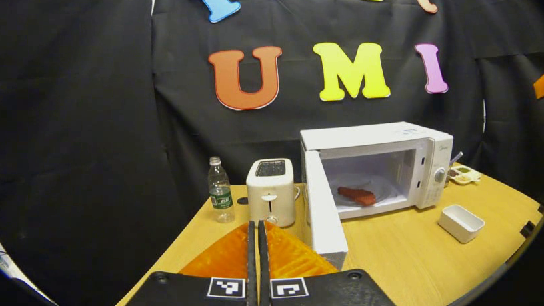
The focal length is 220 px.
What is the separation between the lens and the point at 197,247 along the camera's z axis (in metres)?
0.441

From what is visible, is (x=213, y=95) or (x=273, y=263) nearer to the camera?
(x=273, y=263)

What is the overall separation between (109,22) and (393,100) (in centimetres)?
124.5

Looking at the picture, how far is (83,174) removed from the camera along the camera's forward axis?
1.585 feet

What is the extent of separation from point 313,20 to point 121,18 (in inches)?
31.99

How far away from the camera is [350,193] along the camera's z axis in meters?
0.558

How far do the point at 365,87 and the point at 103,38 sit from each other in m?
1.079

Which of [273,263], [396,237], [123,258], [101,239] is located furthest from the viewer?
[123,258]

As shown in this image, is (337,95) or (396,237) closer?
(396,237)

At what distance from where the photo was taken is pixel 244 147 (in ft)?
2.805

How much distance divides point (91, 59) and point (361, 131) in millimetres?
915

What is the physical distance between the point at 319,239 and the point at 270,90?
0.753 m

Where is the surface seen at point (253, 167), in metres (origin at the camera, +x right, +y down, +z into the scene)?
(-0.052, 0.046, 0.606)

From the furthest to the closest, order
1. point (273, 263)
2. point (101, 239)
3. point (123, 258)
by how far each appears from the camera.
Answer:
point (123, 258), point (101, 239), point (273, 263)

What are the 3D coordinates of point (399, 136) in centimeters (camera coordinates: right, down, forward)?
(32.3, -3.8, 47.2)

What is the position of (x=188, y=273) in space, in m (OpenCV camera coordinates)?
(-0.038, 0.067, 0.081)

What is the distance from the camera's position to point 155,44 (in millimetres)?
687

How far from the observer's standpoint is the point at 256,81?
80.5 cm

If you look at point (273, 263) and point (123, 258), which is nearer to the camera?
point (273, 263)

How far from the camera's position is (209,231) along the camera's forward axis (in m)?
0.513

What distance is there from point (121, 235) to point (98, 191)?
21.7 centimetres

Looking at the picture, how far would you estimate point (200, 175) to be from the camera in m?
0.888

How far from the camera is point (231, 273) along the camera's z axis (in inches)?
3.38
